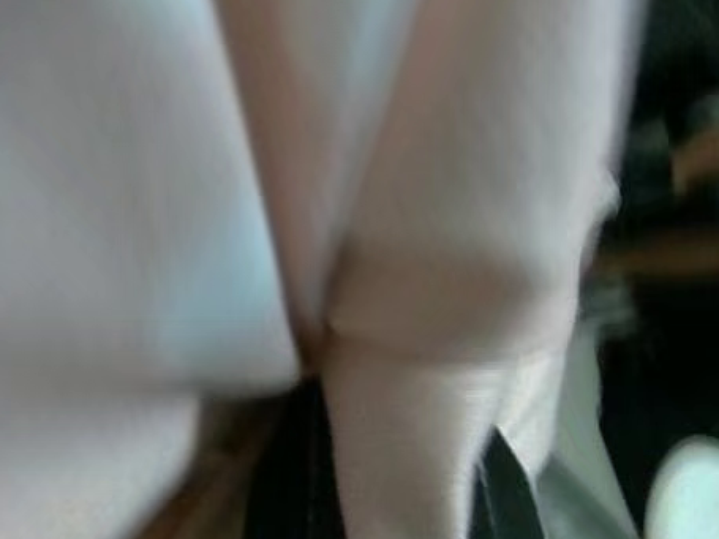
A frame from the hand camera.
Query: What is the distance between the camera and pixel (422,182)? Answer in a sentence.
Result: Measured from the camera, pixel (422,182) is 0.061 metres away.
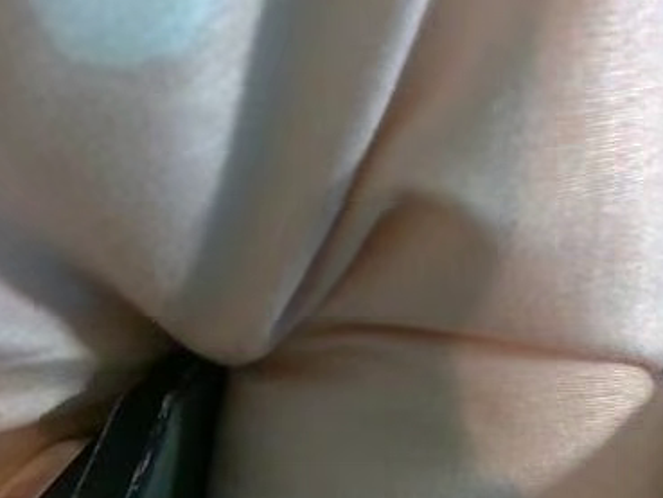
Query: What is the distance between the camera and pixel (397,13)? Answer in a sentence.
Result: Measured from the camera, pixel (397,13) is 0.064 metres away.
